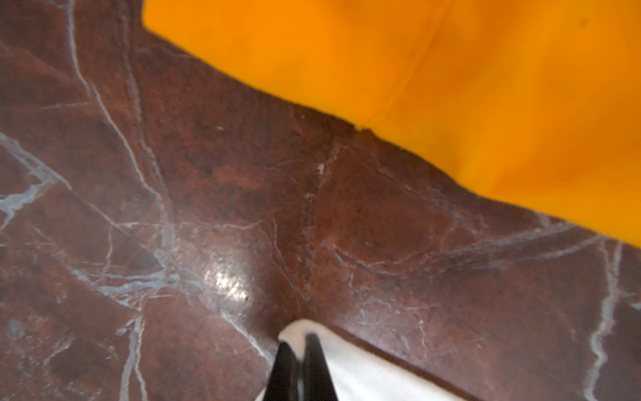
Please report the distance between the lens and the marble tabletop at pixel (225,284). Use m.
0.091 m
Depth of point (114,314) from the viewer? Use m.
0.093 m
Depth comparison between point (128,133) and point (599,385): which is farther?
Point (599,385)
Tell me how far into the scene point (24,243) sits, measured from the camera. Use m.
0.087 m
